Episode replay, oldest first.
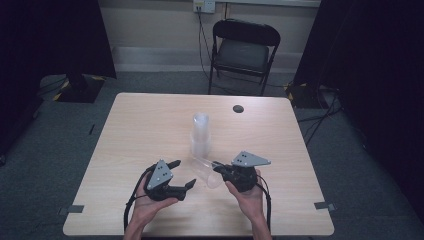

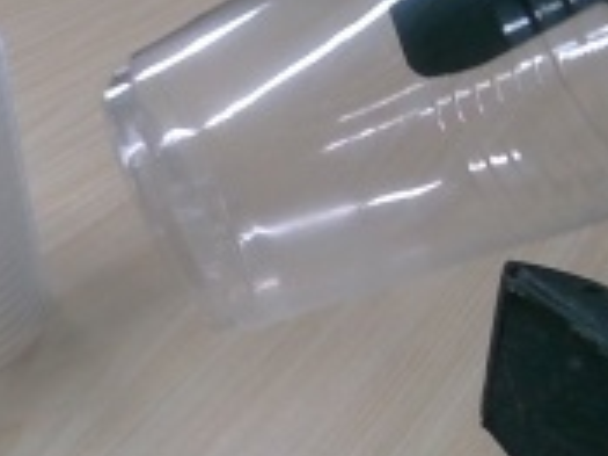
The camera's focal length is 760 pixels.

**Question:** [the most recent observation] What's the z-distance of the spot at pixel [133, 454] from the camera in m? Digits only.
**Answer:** 0.206

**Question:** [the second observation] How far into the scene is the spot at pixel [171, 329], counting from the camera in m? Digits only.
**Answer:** 0.247

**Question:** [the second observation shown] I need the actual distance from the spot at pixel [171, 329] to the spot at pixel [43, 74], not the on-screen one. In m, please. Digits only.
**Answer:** 0.211

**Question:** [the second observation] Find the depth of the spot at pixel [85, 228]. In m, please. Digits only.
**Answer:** 0.287

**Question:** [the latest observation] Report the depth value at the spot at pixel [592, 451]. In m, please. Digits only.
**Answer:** 0.088

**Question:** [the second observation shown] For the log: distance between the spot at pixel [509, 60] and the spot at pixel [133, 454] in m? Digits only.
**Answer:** 0.141

